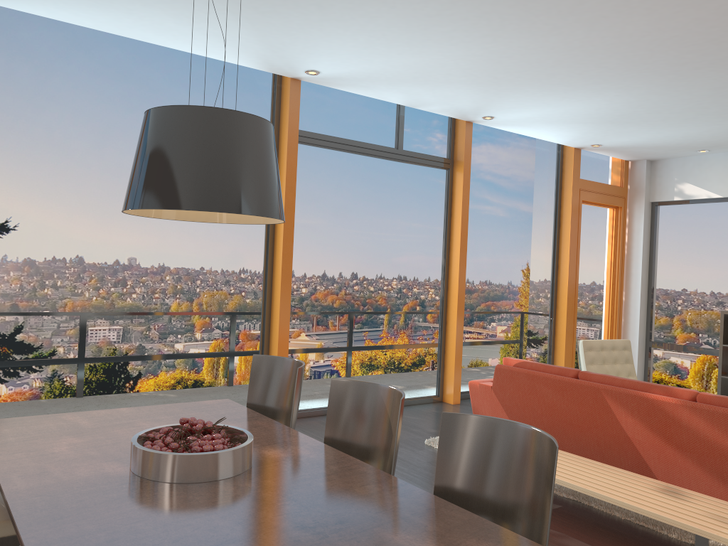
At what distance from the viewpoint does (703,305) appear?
8.22 meters

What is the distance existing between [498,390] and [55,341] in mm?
3338

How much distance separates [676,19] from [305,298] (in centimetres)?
377

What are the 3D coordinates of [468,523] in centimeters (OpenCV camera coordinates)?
(31, 75, 185)

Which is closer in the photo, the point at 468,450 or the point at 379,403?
the point at 468,450

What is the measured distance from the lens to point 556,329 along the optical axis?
8.24m

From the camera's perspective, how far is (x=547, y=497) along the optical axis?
1827 mm

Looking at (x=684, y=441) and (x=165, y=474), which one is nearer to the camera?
(x=165, y=474)

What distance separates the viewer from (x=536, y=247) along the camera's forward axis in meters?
8.04

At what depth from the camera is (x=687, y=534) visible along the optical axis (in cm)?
358

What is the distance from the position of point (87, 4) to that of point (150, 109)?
2.74 m

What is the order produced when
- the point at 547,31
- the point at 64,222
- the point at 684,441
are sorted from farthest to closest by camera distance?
the point at 64,222, the point at 547,31, the point at 684,441

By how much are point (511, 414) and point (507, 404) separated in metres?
0.08

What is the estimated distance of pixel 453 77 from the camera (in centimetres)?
546

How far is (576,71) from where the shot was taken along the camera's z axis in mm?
5164

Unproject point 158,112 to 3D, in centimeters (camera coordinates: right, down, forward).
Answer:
(-67, -51, 207)

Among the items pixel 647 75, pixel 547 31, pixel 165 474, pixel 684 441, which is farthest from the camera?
pixel 647 75

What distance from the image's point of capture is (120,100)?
16.5 ft

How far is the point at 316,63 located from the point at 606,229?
527 centimetres

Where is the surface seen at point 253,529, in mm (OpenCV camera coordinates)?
(-305, 722, 1739)

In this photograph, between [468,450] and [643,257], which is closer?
[468,450]

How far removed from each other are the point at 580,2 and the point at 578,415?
2.59 meters

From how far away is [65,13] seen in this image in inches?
175
